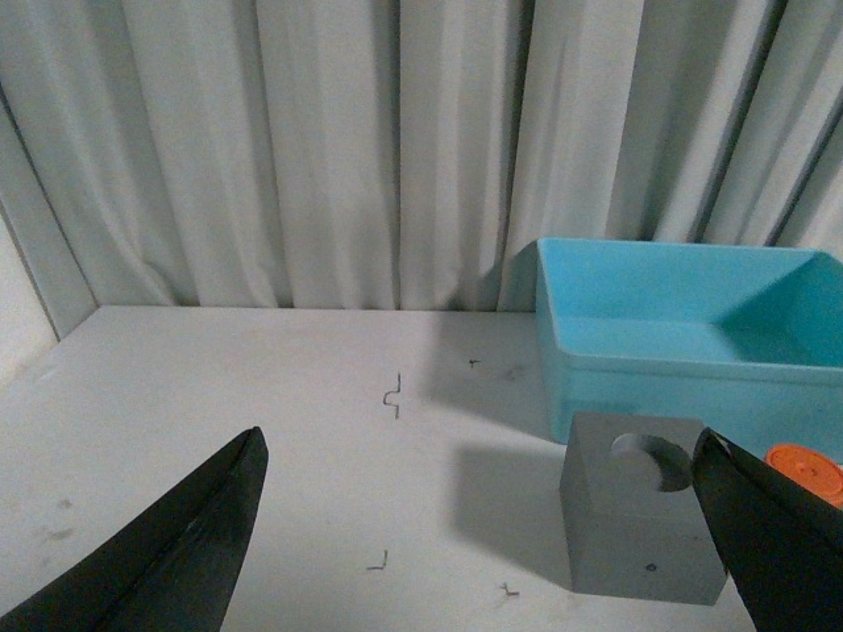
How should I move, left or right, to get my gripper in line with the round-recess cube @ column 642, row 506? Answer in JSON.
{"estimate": "right"}
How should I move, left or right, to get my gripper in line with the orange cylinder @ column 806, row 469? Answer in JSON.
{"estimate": "right"}
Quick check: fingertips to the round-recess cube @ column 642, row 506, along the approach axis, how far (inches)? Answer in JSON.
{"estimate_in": 5.3}
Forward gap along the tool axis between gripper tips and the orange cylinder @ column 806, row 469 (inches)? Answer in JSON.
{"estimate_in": 6.5}
